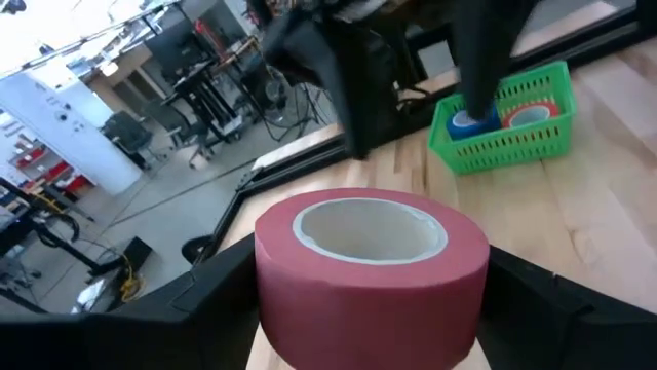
In the picture, would the blue roll at x=464, y=127 be moved right or left to get to the pink tape roll at x=345, y=232?
Answer: left
State whether the red tape roll at x=535, y=112 lies to the right or left of the pink tape roll at x=345, y=232 as seen in the image.
Answer: right
The blue roll at x=464, y=127 doesn't move, so does the pink tape roll at x=345, y=232 have to travel farther from the camera or closer to the camera to get to it?
Answer: farther
Using the red tape roll at x=535, y=112 as the origin, is the pink tape roll at x=345, y=232 up or down along the image's vertical axis?
Answer: down
